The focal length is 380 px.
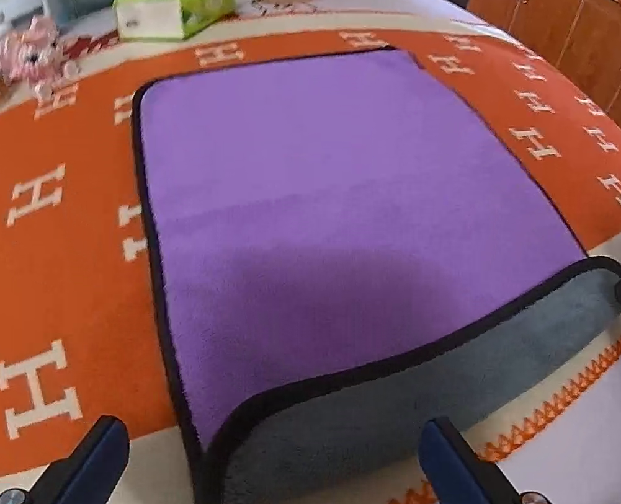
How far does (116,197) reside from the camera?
224 mm

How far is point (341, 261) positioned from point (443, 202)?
0.091m

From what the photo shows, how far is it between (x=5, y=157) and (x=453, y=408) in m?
0.377

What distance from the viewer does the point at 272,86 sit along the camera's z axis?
30.7 cm

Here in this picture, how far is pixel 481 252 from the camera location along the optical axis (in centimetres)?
22.1

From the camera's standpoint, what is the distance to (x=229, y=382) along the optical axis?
157mm

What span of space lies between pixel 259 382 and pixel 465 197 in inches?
7.32

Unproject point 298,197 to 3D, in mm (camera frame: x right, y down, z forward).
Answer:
(-7, -33, 229)

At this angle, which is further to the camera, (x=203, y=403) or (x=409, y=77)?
(x=409, y=77)

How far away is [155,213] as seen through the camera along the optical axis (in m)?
0.211

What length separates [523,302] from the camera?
193mm

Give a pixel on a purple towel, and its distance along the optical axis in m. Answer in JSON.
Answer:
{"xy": [333, 193], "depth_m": 0.234}

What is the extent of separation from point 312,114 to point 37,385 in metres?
0.259

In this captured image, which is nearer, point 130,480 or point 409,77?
point 130,480

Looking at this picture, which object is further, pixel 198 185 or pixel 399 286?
pixel 198 185

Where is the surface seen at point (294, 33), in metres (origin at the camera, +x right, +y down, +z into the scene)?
(-0.011, -0.266, 0.409)

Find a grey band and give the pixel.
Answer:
(395,411)

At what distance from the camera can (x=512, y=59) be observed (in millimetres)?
478

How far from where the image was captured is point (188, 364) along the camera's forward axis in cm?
16.0
